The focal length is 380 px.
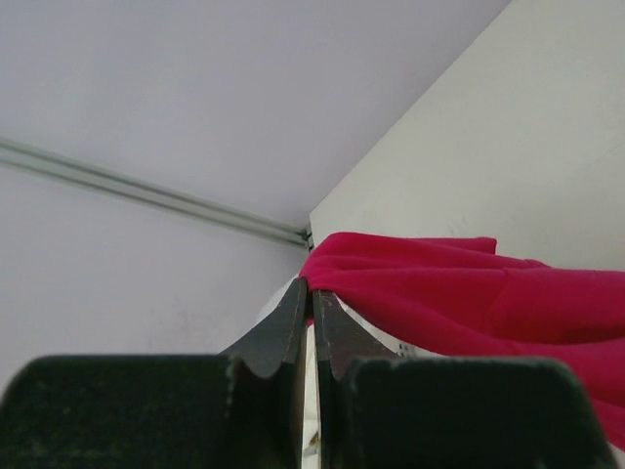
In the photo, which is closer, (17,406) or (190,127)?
(17,406)

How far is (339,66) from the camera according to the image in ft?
1.70

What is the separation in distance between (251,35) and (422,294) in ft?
1.42

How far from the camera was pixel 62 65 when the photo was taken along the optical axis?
0.47m

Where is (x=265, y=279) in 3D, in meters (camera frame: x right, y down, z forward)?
(-0.090, 0.072, 0.705)

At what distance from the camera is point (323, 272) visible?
0.15 meters

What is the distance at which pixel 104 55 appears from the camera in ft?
1.52

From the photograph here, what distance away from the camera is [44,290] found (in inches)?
19.06

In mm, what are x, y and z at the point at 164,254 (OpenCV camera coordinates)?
(-240, 22, 612)

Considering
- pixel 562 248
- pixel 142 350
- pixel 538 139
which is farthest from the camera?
pixel 142 350

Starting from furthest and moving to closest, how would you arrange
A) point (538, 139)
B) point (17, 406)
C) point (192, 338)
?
point (192, 338), point (538, 139), point (17, 406)

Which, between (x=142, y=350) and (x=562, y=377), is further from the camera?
(x=142, y=350)

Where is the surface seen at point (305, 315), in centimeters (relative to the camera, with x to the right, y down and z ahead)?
(-0.3, 2.1, 10.7)

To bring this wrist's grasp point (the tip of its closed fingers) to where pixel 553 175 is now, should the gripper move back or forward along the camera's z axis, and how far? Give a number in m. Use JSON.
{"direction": "forward", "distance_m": 0.228}

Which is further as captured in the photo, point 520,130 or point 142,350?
point 142,350

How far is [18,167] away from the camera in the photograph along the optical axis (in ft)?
1.80

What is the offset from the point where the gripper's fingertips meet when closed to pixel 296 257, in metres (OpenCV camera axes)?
(-0.035, 0.017, 0.635)

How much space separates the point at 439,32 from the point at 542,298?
0.45m

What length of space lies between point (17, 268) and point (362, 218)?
1.577 ft

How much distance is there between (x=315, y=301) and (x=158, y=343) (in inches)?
19.25

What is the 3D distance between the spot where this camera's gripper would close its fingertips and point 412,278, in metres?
0.04

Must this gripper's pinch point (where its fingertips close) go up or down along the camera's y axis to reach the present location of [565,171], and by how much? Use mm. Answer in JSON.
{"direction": "up", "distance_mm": 84}

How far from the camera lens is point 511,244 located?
0.40m

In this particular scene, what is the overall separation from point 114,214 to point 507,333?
0.59 metres

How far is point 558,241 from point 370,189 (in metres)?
0.31

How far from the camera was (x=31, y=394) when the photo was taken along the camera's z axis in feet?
0.10

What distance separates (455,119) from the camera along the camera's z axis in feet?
1.65
